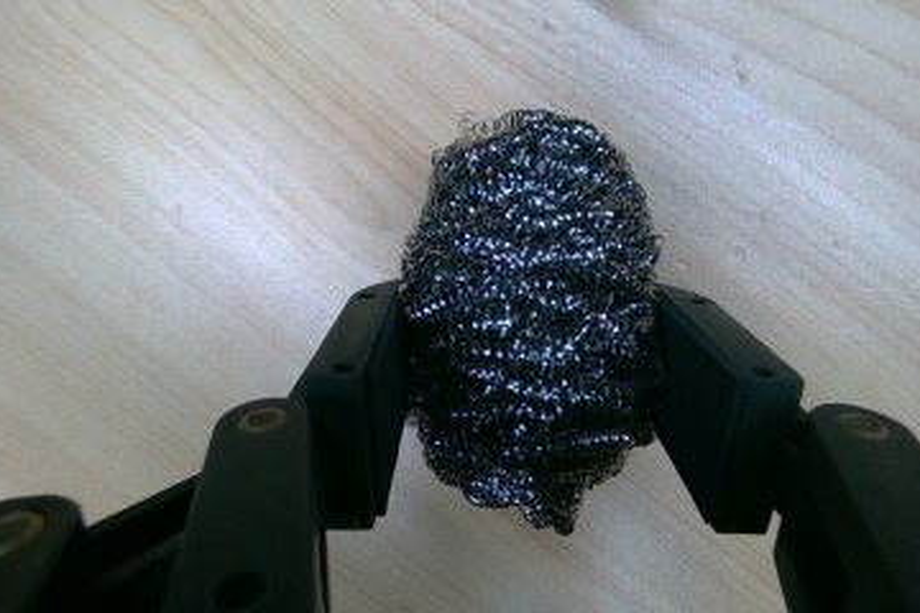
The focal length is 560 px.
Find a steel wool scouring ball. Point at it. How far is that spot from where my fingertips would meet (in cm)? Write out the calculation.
Where the fingertips would meet: at (523, 338), depth ≈ 11.2 cm
Steel wool scouring ball: at (530, 246), depth ≈ 7.9 cm
Ahead = object depth - fingertip depth = 7.9 - 11.2 = -3.3 cm
Right of the fingertips ≈ -0.2 cm
Down from the fingertips ≈ -1.5 cm
Straight-line distance = sqrt(ahead^2 + right^2 + down^2) = sqrt((-3.3)^2 + (-0.2)^2 + (-1.5)^2) = 3.6 cm
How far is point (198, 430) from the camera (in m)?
0.148
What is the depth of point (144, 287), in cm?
14.6
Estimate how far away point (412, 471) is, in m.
0.145
